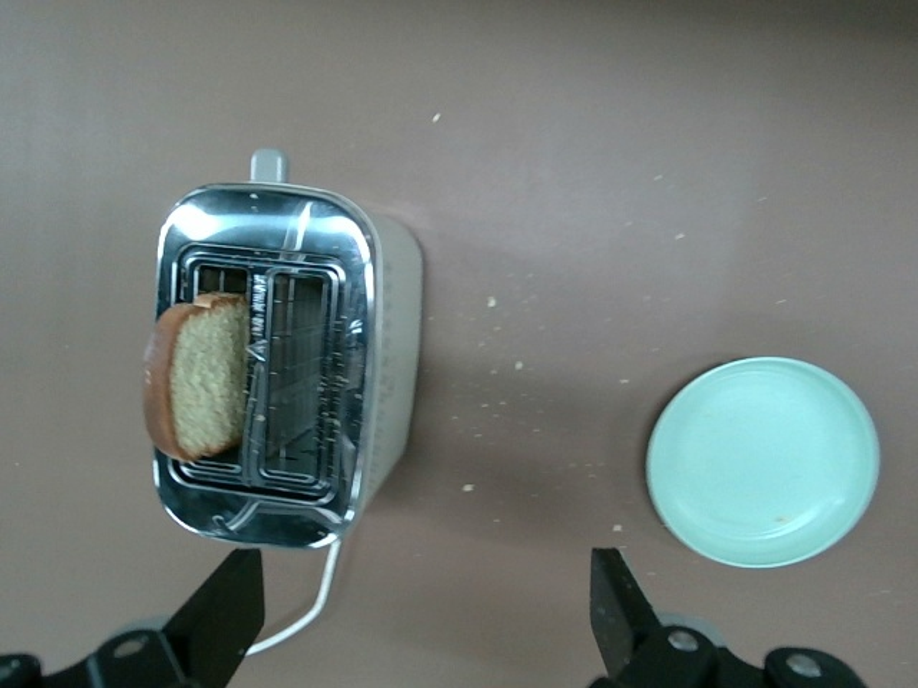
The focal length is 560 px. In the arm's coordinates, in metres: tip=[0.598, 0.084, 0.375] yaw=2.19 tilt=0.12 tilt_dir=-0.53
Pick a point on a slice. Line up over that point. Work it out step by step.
Slice: pixel (195, 350)
Where the gripper would land: (497, 359)
Offset right in the picture: about -0.177 m
Offset up in the picture: about 0.040 m
Picture right, in the arm's axes = (cos(yaw), sin(yaw)) = (cos(2.19), sin(2.19)) = (-0.580, 0.814)
Picture up, in the arm's axes = (-sin(yaw), cos(yaw)) = (-0.814, -0.580)
Move = offset right * picture right + offset up * picture up = -0.177 * (-0.580, 0.814) + 0.040 * (-0.814, -0.580) = (0.070, -0.167) m
Goal = tip + move = (0.598, 0.084) + (0.070, -0.167) = (0.668, -0.083) m
Length of the move = sqrt(0.070^2 + (-0.167)^2) = 0.181 m
Lined up to begin with (within 0.02 m)? 0.181 >= 0.02, so no
